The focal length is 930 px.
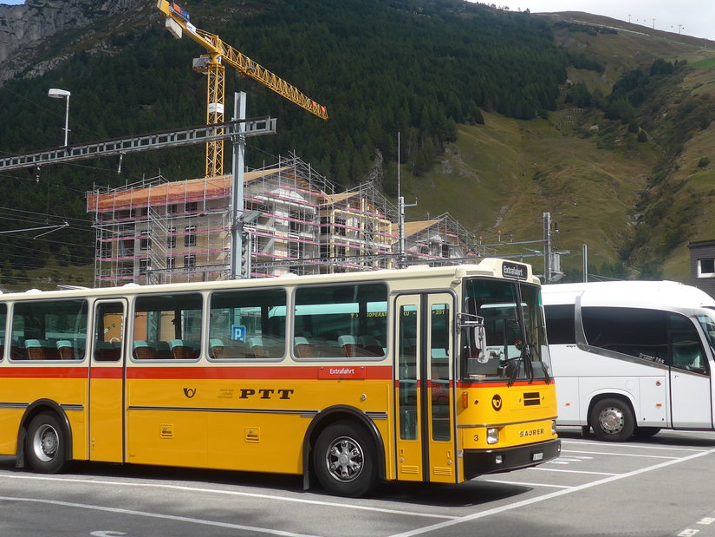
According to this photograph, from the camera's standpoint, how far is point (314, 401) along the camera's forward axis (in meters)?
11.7

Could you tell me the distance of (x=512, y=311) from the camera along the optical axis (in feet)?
36.8

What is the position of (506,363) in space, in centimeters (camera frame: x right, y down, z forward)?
(176, 112, 1087)

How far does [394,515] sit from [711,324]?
37.1 feet

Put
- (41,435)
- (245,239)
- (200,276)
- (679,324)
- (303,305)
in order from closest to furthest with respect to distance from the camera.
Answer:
1. (303,305)
2. (41,435)
3. (679,324)
4. (245,239)
5. (200,276)

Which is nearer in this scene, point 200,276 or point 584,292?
point 584,292

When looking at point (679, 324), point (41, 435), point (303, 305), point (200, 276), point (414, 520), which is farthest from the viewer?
point (200, 276)

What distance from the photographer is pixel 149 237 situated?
70.4 meters

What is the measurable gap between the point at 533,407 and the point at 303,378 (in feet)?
9.48

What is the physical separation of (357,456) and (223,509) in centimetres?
173

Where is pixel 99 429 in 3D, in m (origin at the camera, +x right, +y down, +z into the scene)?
(-3.77, 2.35, 13.76)

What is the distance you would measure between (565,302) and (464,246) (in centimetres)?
5510

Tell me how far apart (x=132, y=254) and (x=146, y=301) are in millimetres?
63896

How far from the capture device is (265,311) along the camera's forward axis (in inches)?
484

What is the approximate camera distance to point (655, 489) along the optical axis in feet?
39.5

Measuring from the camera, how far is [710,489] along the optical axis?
39.5 ft

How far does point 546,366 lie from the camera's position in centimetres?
1168

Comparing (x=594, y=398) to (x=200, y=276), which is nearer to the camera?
(x=594, y=398)

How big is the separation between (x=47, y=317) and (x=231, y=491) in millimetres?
4533

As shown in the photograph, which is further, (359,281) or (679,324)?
(679,324)

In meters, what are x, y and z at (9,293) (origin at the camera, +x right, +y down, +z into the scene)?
(-5.62, 0.40, 15.22)

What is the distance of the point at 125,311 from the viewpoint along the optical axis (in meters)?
13.7

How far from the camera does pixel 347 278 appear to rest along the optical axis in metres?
11.6
